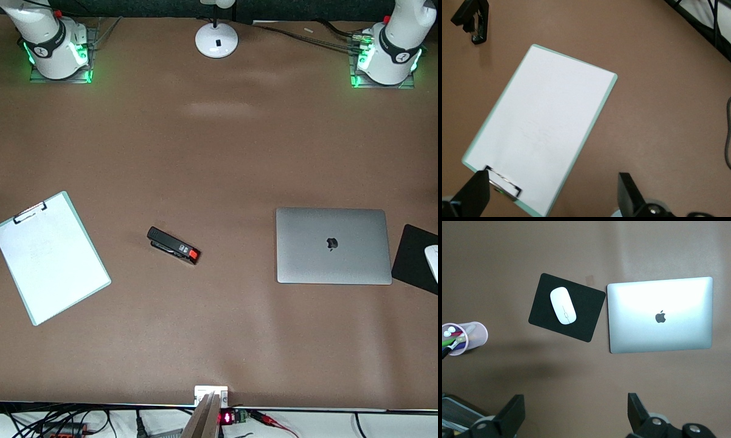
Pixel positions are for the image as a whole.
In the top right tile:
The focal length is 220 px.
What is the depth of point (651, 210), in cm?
10.3
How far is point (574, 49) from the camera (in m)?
0.488
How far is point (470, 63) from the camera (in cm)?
56.0
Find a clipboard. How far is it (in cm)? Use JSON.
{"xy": [540, 130], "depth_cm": 44.2}
